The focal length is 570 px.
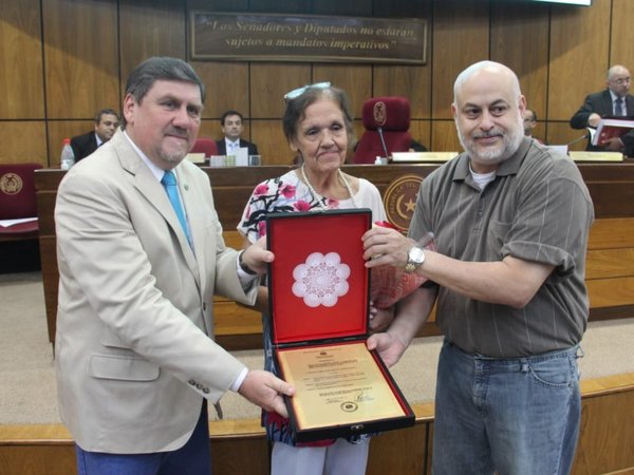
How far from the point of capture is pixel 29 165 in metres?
4.82

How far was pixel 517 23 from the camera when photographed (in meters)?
6.43

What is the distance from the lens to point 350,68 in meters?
6.20

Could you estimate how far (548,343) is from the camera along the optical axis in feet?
4.24

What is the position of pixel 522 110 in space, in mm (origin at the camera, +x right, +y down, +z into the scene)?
(487, -302, 1343)

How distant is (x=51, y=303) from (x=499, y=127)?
233cm

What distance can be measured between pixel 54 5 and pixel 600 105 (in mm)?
5323

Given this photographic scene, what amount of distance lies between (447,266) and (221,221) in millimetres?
1866

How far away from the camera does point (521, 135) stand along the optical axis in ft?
4.28

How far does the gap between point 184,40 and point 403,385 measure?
177 inches

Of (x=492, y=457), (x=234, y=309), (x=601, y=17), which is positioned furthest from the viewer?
(x=601, y=17)

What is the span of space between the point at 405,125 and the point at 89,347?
333 cm

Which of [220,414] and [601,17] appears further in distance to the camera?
[601,17]

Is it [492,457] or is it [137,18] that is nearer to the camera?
[492,457]

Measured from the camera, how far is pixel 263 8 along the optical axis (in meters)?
5.86

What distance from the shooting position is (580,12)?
653cm

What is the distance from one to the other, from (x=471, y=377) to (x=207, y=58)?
513 centimetres

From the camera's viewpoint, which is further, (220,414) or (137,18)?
(137,18)

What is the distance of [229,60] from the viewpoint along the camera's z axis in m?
5.85

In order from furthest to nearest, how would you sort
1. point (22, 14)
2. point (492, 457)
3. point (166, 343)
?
1. point (22, 14)
2. point (492, 457)
3. point (166, 343)

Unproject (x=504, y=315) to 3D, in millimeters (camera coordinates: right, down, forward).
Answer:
(433, 179, 1310)

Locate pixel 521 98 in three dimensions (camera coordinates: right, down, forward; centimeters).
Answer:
(48, -32, 132)

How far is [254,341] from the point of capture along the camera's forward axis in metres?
2.97
